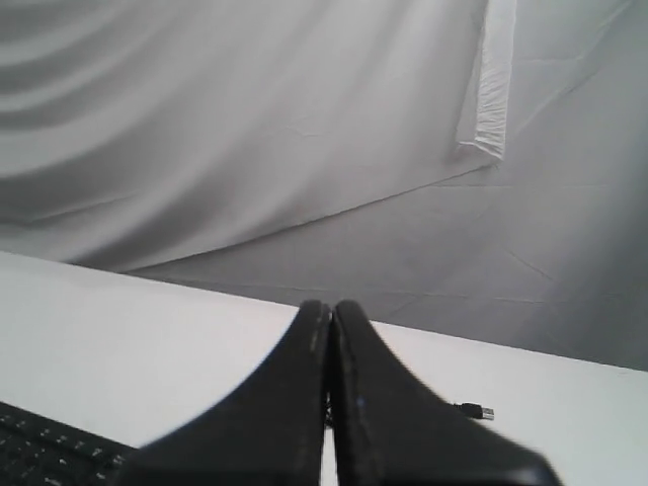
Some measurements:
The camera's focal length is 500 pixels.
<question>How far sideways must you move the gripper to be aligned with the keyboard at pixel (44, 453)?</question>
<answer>Should be 222 mm left.</answer>
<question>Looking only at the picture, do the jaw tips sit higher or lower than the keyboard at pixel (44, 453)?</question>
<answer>In the picture, the jaw tips appear higher than the keyboard at pixel (44, 453).</answer>
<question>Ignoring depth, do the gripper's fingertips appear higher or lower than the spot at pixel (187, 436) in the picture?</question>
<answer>The gripper's fingertips are higher in the picture.</answer>
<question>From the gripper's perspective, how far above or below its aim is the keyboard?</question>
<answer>239 mm down in the tool frame.</answer>
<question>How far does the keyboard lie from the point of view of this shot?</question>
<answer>401 mm or so.</answer>
